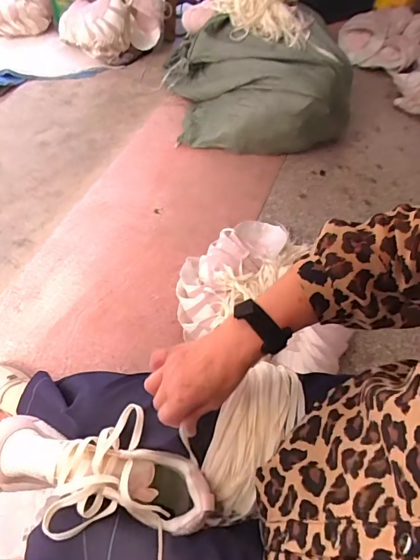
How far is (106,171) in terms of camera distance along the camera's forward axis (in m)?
1.23

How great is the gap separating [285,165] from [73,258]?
29.81 inches

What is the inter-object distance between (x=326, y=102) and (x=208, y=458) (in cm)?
109.7

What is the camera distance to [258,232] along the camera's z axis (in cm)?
113.4

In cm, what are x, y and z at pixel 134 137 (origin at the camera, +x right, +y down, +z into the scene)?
(-26.4, -49.8, 134.7)

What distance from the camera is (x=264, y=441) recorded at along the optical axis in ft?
1.47

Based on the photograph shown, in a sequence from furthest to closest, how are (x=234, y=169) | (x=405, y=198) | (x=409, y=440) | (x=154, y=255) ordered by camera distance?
(x=405, y=198) → (x=234, y=169) → (x=154, y=255) → (x=409, y=440)

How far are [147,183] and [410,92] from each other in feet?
3.87

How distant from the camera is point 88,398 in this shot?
19.35 inches

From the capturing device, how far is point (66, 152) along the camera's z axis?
1.27 m

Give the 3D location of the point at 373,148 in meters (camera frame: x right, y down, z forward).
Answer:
(0.602, -0.486, 1.447)

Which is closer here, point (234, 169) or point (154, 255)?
point (154, 255)

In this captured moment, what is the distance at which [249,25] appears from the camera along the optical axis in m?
1.27

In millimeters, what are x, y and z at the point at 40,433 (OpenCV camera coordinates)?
(-195, 175, 459)

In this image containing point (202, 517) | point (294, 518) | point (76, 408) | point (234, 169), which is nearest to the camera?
point (294, 518)

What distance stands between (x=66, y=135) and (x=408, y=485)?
139.1 cm

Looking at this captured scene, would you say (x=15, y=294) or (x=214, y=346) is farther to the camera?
(x=15, y=294)

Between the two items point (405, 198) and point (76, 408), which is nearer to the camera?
point (76, 408)

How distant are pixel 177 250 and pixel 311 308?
2.538ft

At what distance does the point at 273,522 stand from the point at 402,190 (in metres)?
1.37

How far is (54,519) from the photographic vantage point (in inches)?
15.88

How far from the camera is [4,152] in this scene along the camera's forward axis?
1293mm

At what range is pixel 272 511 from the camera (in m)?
0.39
